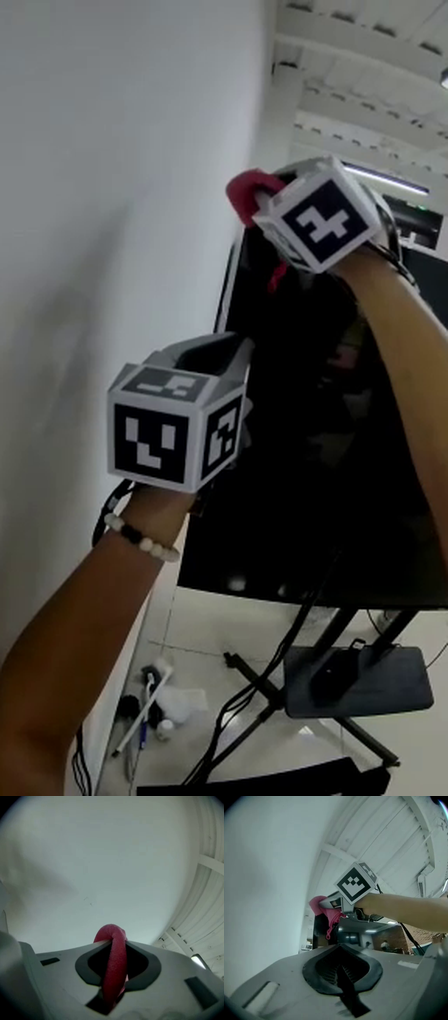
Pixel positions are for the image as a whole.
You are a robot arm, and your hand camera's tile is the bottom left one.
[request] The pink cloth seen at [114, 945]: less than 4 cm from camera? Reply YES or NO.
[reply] NO
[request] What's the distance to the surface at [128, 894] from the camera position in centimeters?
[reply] 23.3
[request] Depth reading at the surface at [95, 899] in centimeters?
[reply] 20.2
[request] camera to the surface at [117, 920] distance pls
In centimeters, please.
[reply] 30.1
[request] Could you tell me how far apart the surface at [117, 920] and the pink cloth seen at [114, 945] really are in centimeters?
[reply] 21.4
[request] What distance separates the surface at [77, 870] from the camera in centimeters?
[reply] 13.7
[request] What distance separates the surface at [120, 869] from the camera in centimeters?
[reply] 17.0
